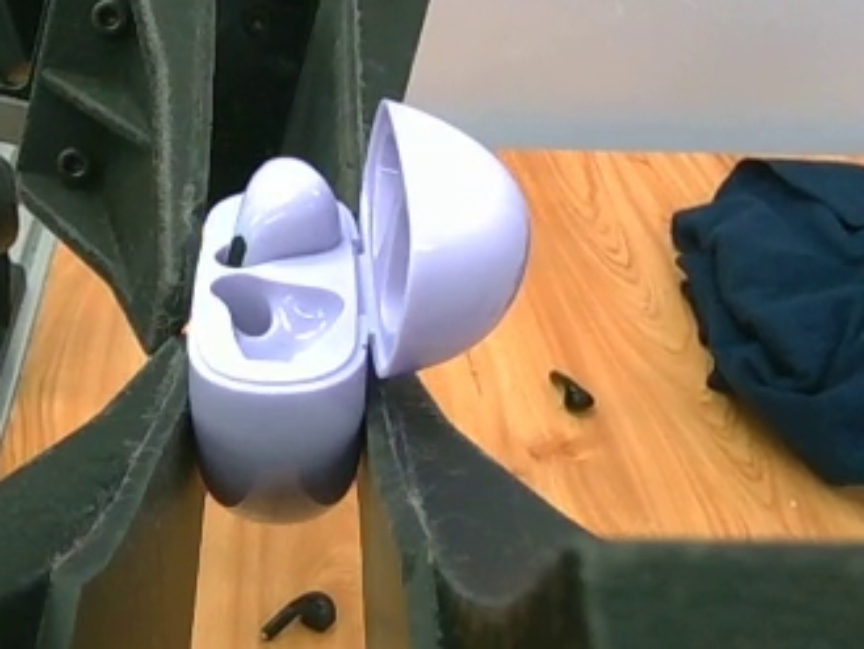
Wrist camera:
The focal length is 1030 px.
Q1. What is the camera-frame offset (left/right, up/down, forward/back) of the lilac charging case at (421,274) relative to the white earbud at (292,214)?
A1. 0.5 in right, 0.3 in down, 0.9 in back.

Q2. Is the 1 in finger gap wide enough to fit the white earbud?
A2. Yes.

